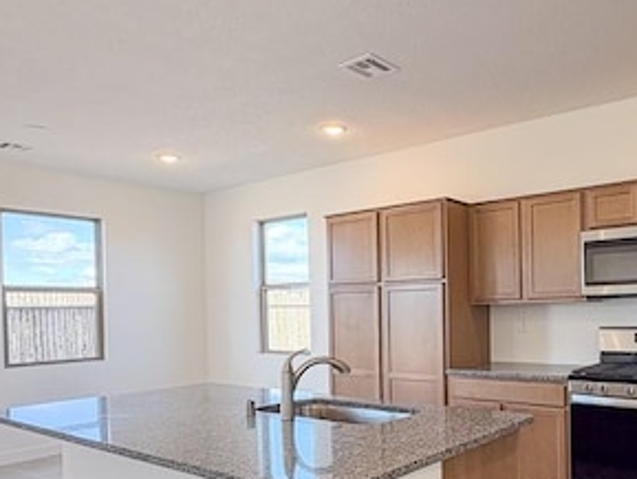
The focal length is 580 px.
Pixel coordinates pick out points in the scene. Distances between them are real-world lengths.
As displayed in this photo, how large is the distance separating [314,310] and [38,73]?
9.83 feet

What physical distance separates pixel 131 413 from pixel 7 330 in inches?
148

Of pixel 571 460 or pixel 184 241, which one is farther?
pixel 184 241

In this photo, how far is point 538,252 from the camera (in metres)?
3.83

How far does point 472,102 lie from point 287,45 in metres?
1.37

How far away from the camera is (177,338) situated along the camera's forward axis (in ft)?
22.9

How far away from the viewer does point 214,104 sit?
4204mm

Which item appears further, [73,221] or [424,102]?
[73,221]

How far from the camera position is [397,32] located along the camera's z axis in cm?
300

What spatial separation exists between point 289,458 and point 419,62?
2381mm

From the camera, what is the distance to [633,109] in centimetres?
367

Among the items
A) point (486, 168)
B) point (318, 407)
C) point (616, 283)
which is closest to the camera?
point (318, 407)

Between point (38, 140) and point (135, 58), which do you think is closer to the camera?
point (135, 58)

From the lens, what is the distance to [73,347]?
629 cm

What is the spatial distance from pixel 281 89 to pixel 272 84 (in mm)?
79

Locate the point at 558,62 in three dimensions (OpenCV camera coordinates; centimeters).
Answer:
(138, -99, 322)

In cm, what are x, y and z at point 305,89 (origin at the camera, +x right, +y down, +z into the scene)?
(-3, -90, 383)

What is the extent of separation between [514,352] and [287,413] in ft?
8.12

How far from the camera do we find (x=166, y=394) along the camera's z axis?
321cm

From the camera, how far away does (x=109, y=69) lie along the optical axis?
3684mm

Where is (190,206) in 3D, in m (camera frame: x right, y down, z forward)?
(-1.36, -0.32, 7.28)

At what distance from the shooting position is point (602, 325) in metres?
3.68

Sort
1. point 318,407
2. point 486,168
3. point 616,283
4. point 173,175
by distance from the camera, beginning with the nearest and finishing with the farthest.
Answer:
point 318,407, point 616,283, point 486,168, point 173,175
